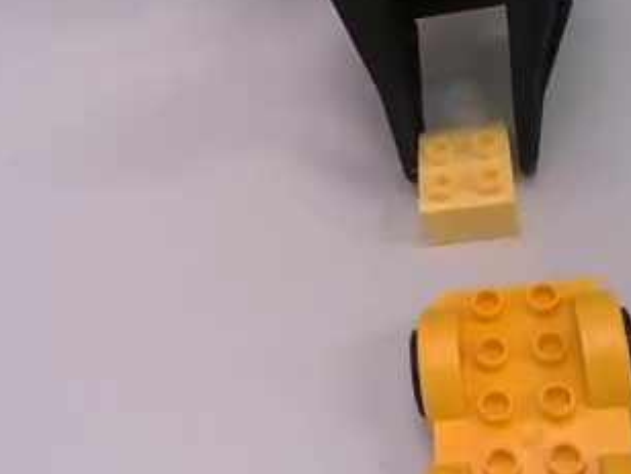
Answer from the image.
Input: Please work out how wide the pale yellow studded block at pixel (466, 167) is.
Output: 3.2 centimeters
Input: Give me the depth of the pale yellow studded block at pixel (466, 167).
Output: 27.7 centimeters
